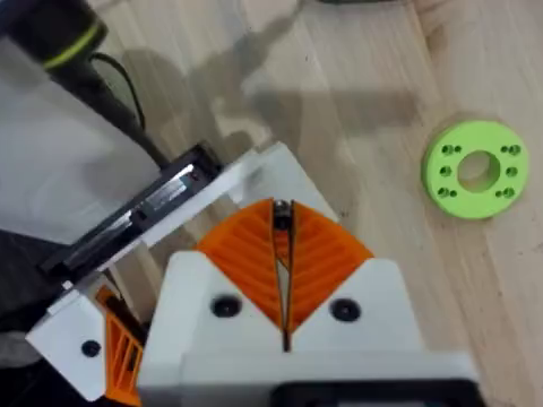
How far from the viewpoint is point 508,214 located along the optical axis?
15.36 inches

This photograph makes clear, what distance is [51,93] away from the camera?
0.130m

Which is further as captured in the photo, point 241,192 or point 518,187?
point 518,187

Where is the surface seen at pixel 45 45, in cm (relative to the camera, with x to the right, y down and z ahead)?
(-5.3, -3.7, 9.7)

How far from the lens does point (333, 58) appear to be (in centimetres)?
36.3

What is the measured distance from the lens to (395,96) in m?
0.369

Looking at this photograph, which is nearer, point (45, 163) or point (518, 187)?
point (45, 163)

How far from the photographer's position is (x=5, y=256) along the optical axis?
1430mm

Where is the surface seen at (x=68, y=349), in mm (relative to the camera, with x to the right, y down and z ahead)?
(-111, 80, 227)

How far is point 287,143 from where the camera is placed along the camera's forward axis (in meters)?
0.382

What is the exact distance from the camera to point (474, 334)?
421 mm

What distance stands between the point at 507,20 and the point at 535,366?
0.342 m

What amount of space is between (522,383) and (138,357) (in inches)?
15.83

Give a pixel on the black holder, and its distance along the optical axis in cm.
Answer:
(139, 213), 20.0 cm

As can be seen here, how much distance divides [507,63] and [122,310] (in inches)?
14.40

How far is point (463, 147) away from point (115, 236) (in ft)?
0.969

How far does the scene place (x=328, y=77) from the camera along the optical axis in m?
0.367

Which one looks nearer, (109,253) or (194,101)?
(109,253)

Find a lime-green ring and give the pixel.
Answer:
[475, 170]
